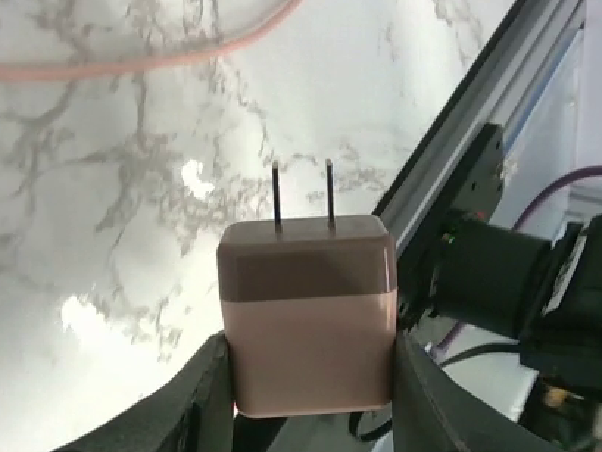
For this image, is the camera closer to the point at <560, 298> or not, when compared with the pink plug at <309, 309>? no
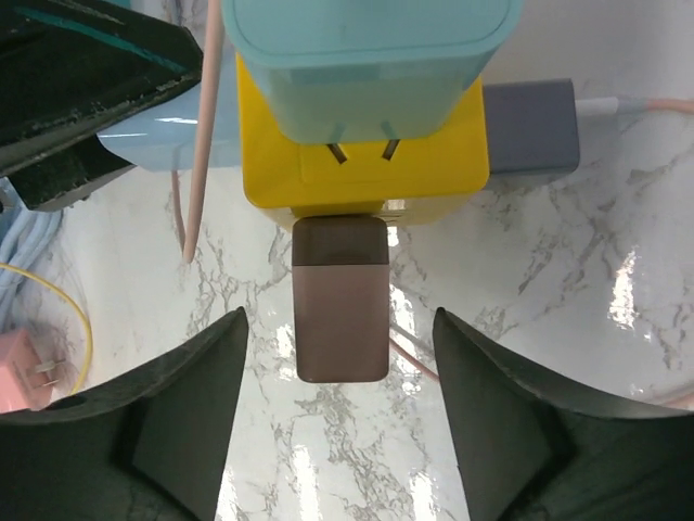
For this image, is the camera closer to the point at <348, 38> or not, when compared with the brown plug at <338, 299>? yes
